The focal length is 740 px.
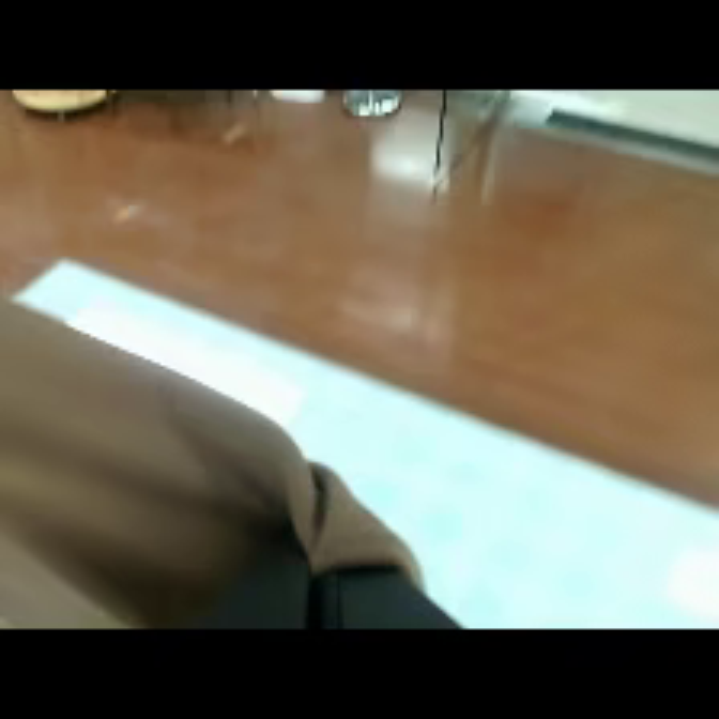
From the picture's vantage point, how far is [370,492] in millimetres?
830
